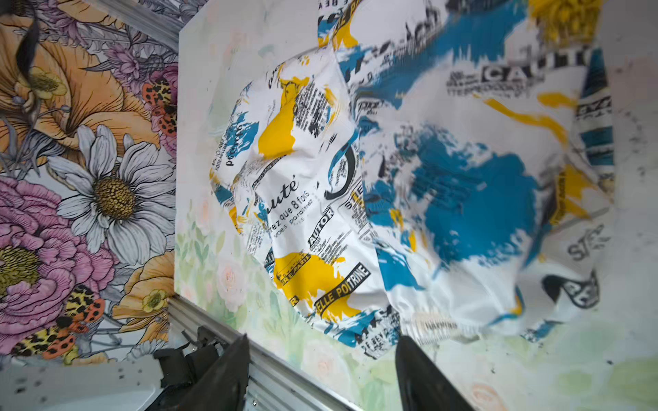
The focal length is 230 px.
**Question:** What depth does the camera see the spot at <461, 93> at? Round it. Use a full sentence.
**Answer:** Relative to the camera, the spot at <461, 93> sits at a depth of 16 cm.

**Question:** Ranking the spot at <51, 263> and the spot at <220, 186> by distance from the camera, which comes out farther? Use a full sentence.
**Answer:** Of the spot at <51, 263> and the spot at <220, 186>, the one farther from the camera is the spot at <51, 263>.

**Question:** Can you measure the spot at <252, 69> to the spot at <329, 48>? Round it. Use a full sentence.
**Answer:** The estimated distance from the spot at <329, 48> to the spot at <252, 69> is 25 cm.

